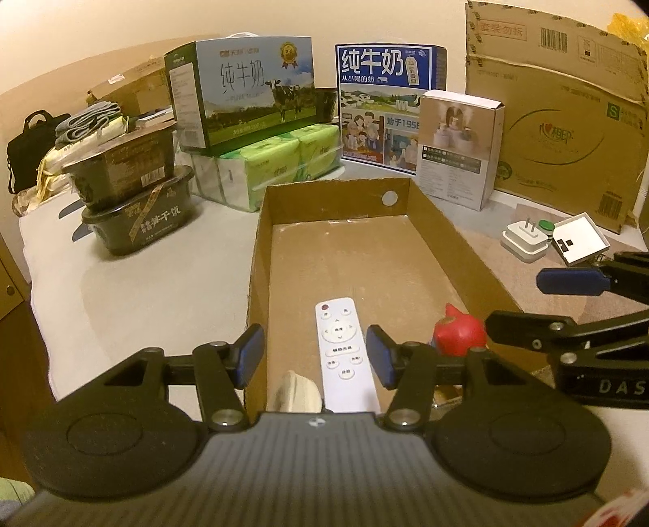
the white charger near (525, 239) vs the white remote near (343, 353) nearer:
The white remote.
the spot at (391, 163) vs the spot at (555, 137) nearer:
The spot at (555, 137).
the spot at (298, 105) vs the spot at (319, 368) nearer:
The spot at (319, 368).
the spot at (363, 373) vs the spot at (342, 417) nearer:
The spot at (342, 417).
